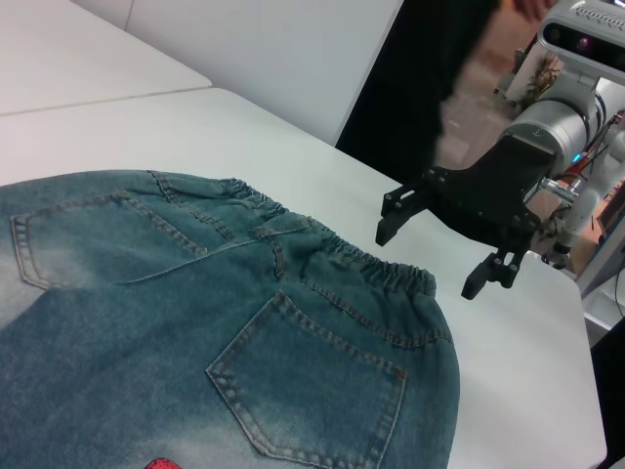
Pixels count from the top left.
What depth would a depth sensor at the camera report for the spot at pixel x=328, y=316? Round it.
Approximately 46 centimeters
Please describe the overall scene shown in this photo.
A piece of faded blue denim clothing with stitched pockets lies on a white surface. A robotic arm with a black two-fingered gripper extends from the upper right, and part of a cluttered room is visible in the background.
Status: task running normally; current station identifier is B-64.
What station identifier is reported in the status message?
The reported station identifier is B-64.
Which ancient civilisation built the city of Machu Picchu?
The Inca civilisation
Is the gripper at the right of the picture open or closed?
The gripper is open, with a gap between its two fingers.
depth check: the waist at x=371, y=263 beyond the spot at pixel x=73, y=338? Write 1 for yes and 0 for no.
1
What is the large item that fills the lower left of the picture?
It is a blue denim garment with an elasticated waistband.
